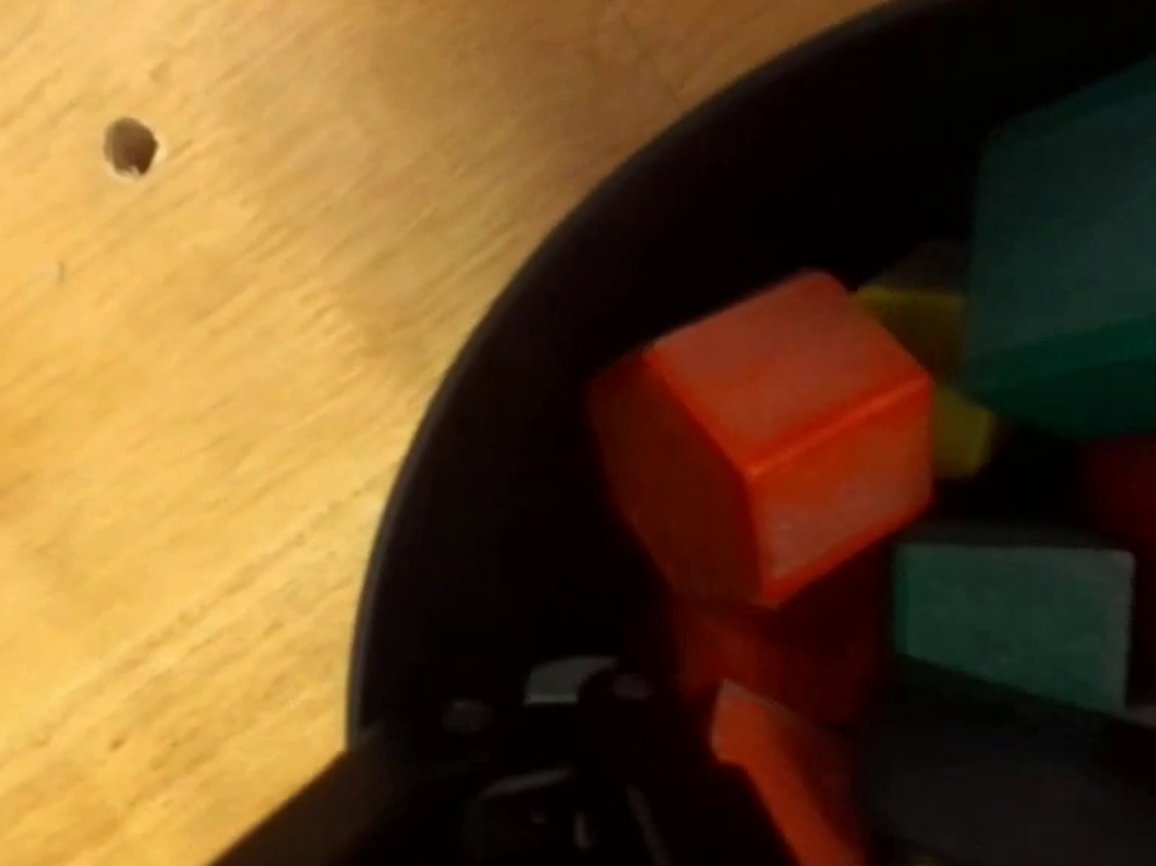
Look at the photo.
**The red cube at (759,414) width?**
3.9 cm

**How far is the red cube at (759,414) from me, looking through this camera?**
12.1 cm

